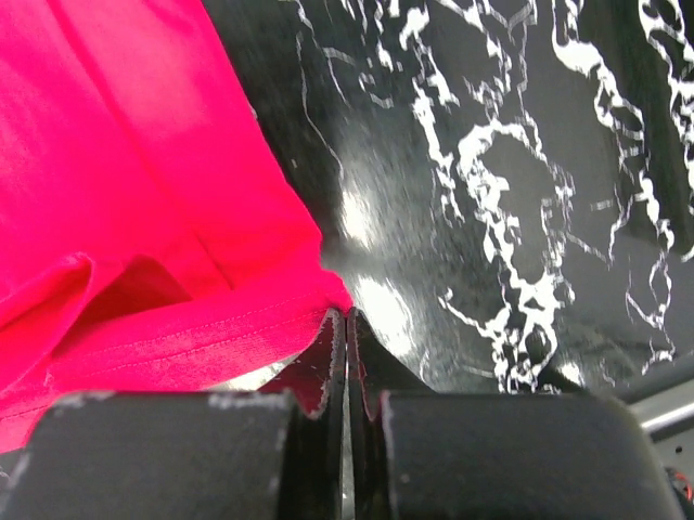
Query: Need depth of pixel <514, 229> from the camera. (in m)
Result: It's roughly 0.279 m from the lens.
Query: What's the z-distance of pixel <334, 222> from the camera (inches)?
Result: Close to 10.5 in.
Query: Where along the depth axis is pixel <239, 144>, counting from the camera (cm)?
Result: That's 23.7 cm.
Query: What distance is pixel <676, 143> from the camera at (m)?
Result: The camera is 0.274 m from pixel <676, 143>.
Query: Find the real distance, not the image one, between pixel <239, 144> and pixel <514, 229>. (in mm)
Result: 181 mm or so.
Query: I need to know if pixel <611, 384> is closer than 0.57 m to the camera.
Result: yes
